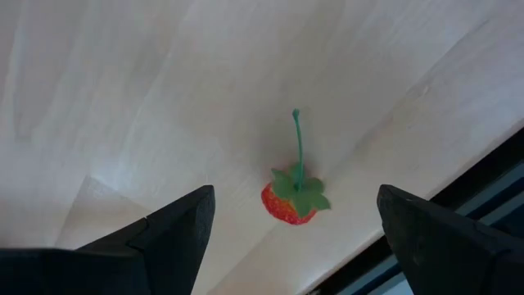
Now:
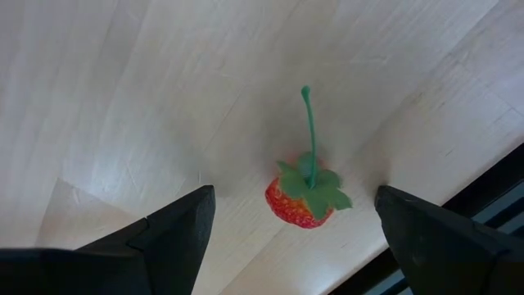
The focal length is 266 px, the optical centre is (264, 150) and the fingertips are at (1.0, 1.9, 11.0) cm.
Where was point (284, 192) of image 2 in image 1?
[276, 194]
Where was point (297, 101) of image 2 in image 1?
[289, 120]
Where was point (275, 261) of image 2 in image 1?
[269, 254]
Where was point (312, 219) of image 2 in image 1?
[298, 217]
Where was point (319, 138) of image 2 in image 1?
[308, 150]
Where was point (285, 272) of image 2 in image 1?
[277, 264]
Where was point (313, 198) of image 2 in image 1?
[299, 200]
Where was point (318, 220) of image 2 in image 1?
[302, 218]
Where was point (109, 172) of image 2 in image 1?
[129, 171]
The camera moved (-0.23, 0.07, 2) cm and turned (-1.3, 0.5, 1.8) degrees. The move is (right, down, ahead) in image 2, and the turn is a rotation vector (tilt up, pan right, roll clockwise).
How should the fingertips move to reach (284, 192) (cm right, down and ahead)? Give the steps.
Same point in image 1: (276, 194)
Lens distortion: small
With the camera's turn undone = (276, 194) rotated by (1.3, -0.5, -1.8) degrees = (275, 187)
Parallax in x = 275 - 284 = -9 px, too small to triangulate
Estimated depth ≈ 9.5 cm
Right of the camera = (x - centre x) × depth / focal length = (284 - 264) × 9.5 / 266 = 0.7 cm
Down from the camera = (y - centre y) × depth / focal length = (192 - 150) × 9.5 / 266 = 1.5 cm
From the fingertips = (right, down, depth) - fingertips = (0.7, 1.5, 9.5) - (1.0, 1.9, 11.0) = (-0.3, -0.4, -1.5) cm
Between the fingers? yes
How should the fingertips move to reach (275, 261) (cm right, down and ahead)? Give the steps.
Same point in image 1: (269, 254)
Lens distortion: small
With the camera's turn undone = (269, 254) rotated by (1.3, -0.5, -1.8) degrees = (270, 247)
Parallax in y = 247 - 261 = -14 px
Pixels from centre = 247 - 150 = 97 px
Depth = (focal length × move down - pixels from centre × move ahead) / parallax = (266 × 0.07 - 97 × 2) / (-14) = (18.62 - 194) / (-14) = -175.38 / (-14) = 12.5 cm
Right of the camera = (x - centre x) × depth / focal length = (275 - 264) × 12.5 / 266 = 0.5 cm
Down from the camera = (y - centre y) × depth / focal length = (261 - 150) × 12.5 / 266 = 5.2 cm
From the fingertips = (right, down, depth) - fingertips = (0.5, 5.2, 12.5) - (1.0, 1.9, 11.0) = (-0.5, 3.3, 1.5) cm
Between the fingers? no
